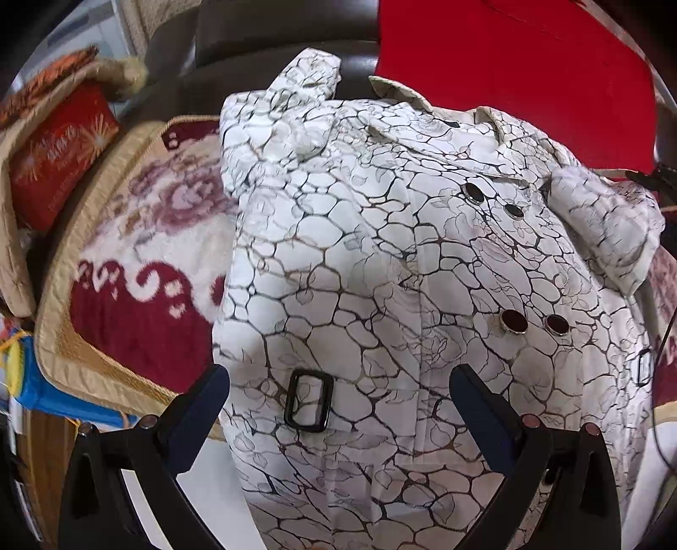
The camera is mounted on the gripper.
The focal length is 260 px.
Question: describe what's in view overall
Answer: A white garment with a dark, cracked-stone style pattern is spread out over what looks like a sofa, with a floral cushion or cover beside it. A bright red piece of fabric or flat item sits behind it, and there's some clutter along the left side. Two dark gripper fingers reach in from the bottom.

Question: Given the black belt buckle seen at (308,400) and the coat seen at (360,262), return the one closer to the camera. Tell me briefly.
Answer: The black belt buckle is the nearer one.

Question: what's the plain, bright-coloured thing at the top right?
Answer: a flat red item, maybe cloth

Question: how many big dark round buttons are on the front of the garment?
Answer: There are four dark buttons on the front.

Question: For this image, is the camera closer to the point at (307,218) or not, when compared with the point at (449,485)?
Answer: No.

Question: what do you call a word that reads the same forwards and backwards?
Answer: a palindrome

Question: Which has the larger distance to the camera, the point at (257,481) or the point at (522,433)? Tell me briefly.
Answer: That would be the point at (257,481).

